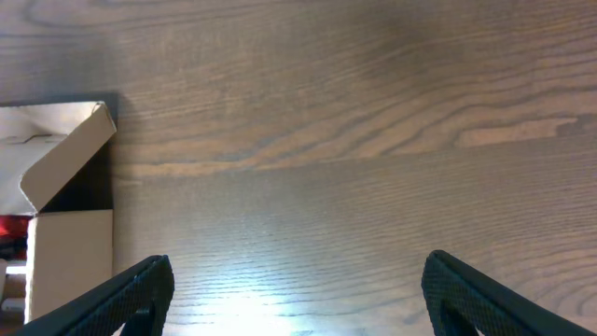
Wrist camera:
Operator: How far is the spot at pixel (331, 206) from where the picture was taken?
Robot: around 33.5 cm
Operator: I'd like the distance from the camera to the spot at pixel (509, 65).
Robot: around 32.3 cm
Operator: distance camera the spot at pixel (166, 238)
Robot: around 35.6 cm
